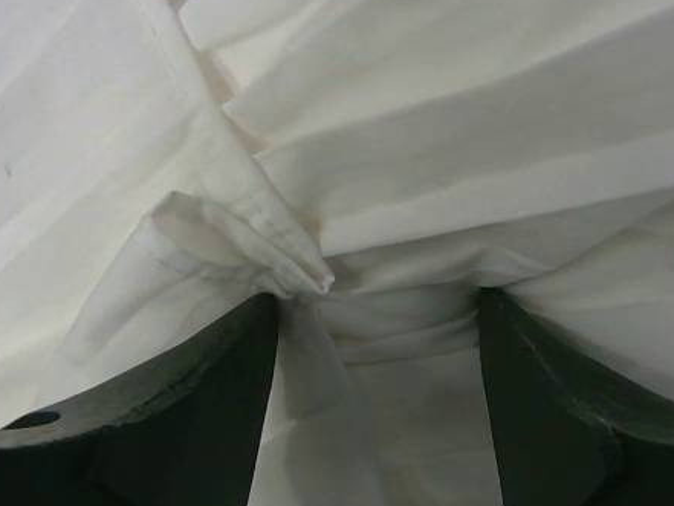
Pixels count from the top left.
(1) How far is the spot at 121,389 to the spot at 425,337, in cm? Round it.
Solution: 7 centimeters
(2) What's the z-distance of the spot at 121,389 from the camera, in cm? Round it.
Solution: 9 centimeters
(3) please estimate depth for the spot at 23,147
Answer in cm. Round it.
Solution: 20 centimeters
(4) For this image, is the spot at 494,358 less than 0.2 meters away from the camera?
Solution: yes
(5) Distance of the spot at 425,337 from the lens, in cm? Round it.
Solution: 14 centimeters
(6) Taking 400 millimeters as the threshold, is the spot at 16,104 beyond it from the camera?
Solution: no
